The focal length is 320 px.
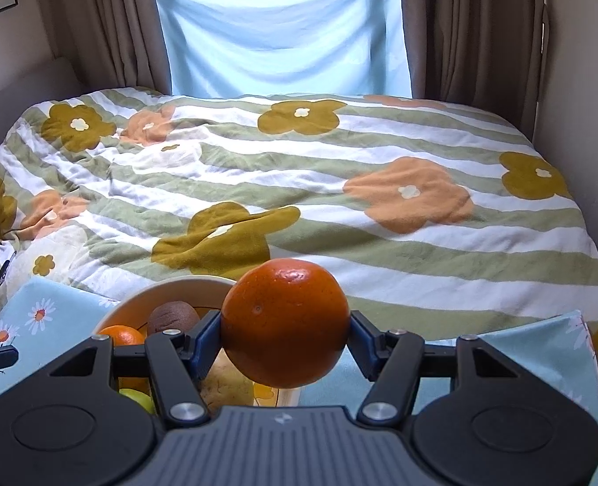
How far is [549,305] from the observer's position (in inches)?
16.78

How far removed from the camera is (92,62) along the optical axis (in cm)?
119.8

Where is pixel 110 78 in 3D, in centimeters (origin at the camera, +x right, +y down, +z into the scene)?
(-91.2, -80.6, 126.3)

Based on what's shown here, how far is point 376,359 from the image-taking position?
0.316 ft

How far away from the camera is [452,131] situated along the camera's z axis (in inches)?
34.28

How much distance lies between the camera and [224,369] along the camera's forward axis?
0.199m

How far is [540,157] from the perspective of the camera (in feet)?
2.500

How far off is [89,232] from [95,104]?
2.561 feet

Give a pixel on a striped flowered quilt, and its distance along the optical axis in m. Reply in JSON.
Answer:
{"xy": [322, 179], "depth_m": 0.759}

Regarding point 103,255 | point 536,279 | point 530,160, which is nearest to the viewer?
point 536,279

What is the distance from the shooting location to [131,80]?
4.274 ft

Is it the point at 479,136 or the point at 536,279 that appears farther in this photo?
the point at 479,136

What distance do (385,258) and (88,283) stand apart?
602mm

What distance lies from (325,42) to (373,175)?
2.760 feet

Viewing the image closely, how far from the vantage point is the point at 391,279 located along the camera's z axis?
21.33 inches

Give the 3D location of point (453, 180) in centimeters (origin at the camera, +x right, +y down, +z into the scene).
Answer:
(36.9, -14.8, 71.0)

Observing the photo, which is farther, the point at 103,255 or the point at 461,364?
the point at 103,255

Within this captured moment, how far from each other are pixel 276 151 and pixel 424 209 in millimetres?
423
